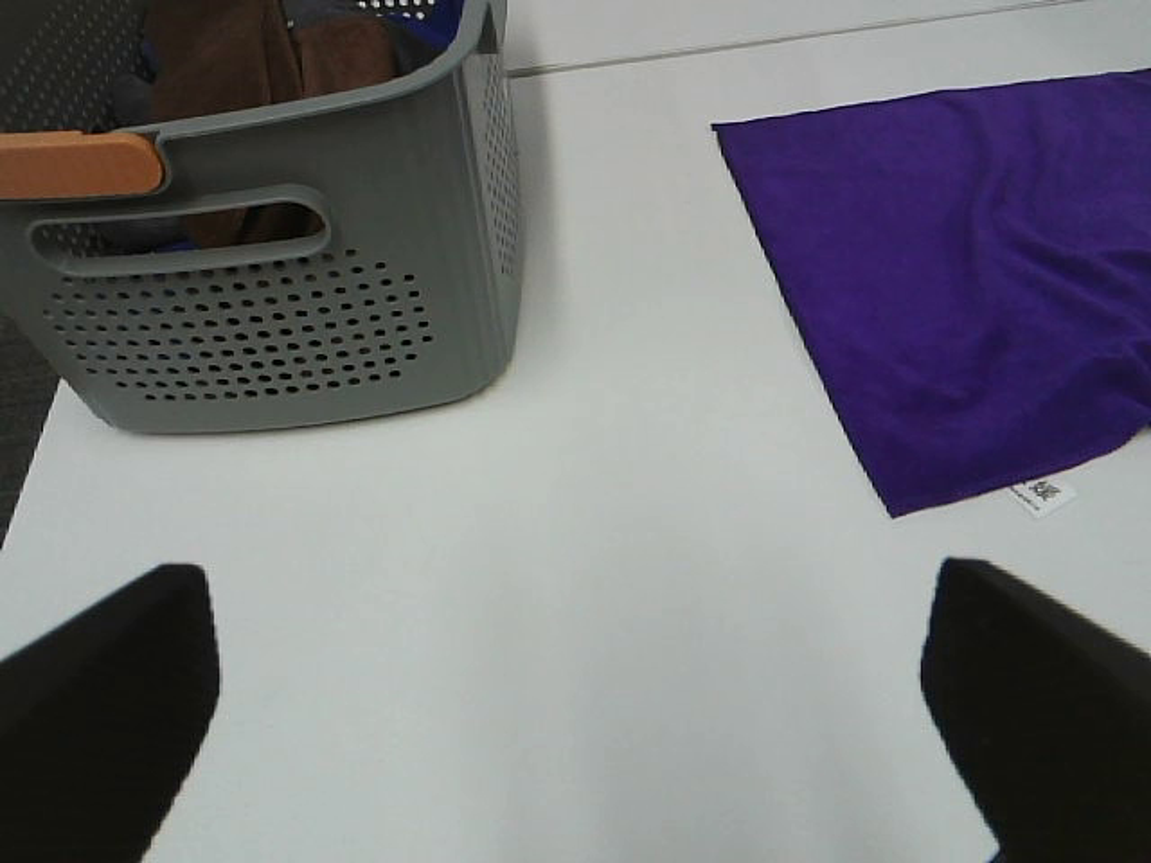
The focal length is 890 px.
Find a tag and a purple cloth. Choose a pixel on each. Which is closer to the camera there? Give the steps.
Tag: at (1040, 495), depth: about 42.4 cm
Purple cloth: at (957, 238), depth: about 54.3 cm
Compare the depths: 42.4 < 54.3
Closer to the camera: tag
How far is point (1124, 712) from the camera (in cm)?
8.3
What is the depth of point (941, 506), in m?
0.425
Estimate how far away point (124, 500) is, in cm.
47.1
